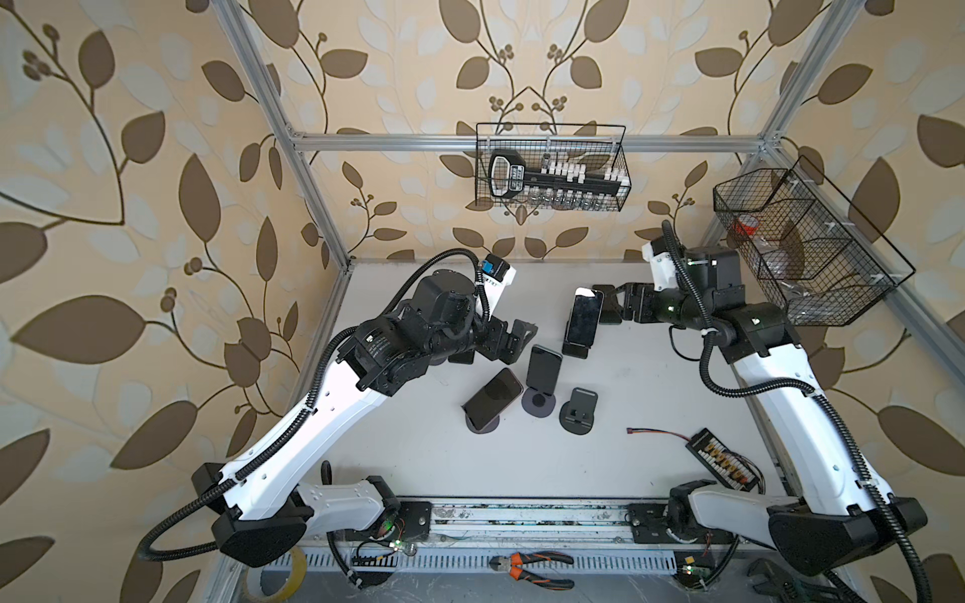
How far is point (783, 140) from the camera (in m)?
0.901
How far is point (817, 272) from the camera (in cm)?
75.1
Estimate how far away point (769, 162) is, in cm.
91.2
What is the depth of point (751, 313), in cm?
47.0
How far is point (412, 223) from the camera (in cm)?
115.9
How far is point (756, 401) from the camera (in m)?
0.970
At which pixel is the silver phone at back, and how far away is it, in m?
(582, 330), 0.954 m
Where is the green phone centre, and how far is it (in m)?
(546, 364), 0.797 m
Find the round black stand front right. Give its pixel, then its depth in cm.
(571, 416), 84.5 cm
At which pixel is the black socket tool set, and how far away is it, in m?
(509, 177), 0.863 m
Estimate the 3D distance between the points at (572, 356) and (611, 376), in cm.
11.3
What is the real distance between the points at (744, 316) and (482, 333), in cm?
34.8
